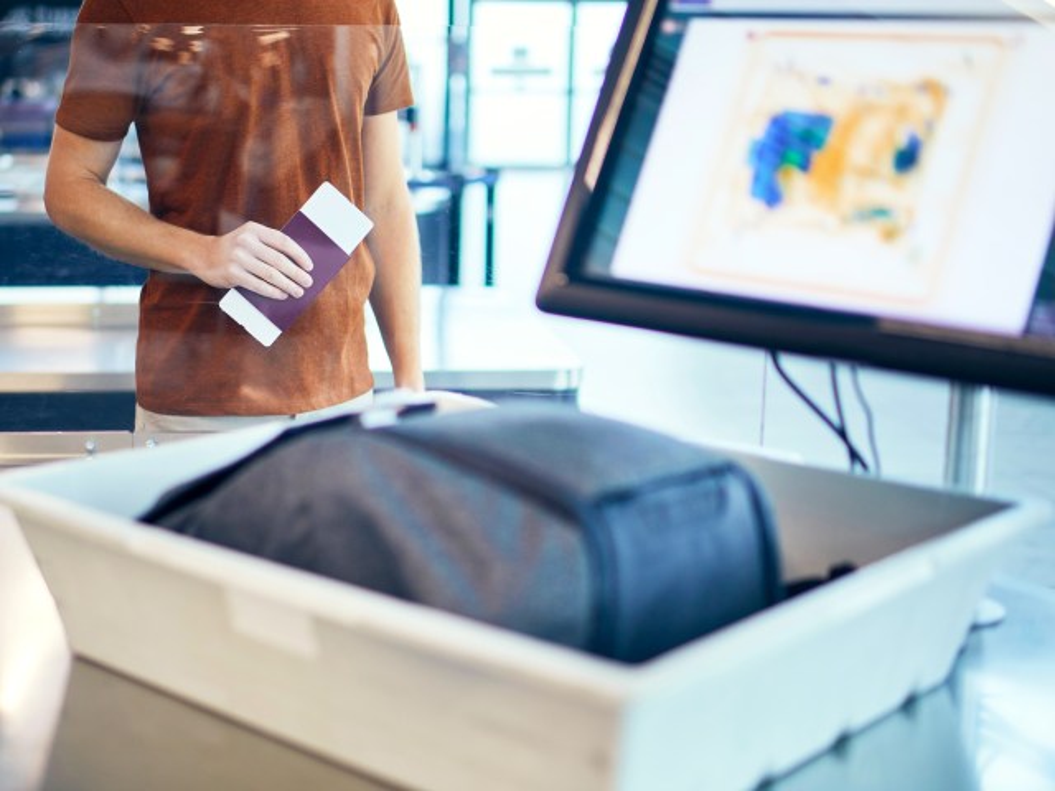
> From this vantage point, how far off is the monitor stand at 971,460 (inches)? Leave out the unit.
60.3
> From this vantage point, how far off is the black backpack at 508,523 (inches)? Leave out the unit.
46.0
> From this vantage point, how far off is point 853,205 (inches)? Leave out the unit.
54.0
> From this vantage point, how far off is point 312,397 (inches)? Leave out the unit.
86.2
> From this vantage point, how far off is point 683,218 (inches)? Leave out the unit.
56.3
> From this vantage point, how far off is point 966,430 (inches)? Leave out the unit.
60.1
